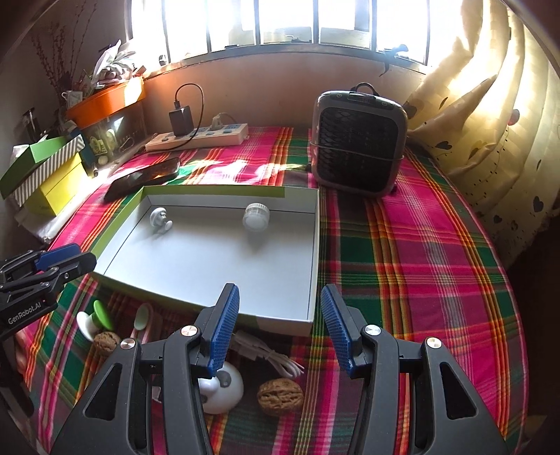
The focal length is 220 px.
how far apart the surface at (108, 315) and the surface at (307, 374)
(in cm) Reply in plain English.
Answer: The 3D distance between the surface at (108, 315) and the surface at (307, 374) comes to 18.9 cm.
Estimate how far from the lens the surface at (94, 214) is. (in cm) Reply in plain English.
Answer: The z-distance from the camera to the surface at (94, 214) is 28.3 cm.
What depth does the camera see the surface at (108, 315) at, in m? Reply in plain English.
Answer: Relative to the camera, the surface at (108, 315) sits at a depth of 0.150 m.
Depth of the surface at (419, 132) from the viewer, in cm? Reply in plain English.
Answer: The surface at (419, 132) is at a depth of 36.0 cm.
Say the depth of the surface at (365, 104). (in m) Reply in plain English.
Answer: The surface at (365, 104) is at a depth of 0.192 m.
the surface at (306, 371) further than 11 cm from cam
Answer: yes
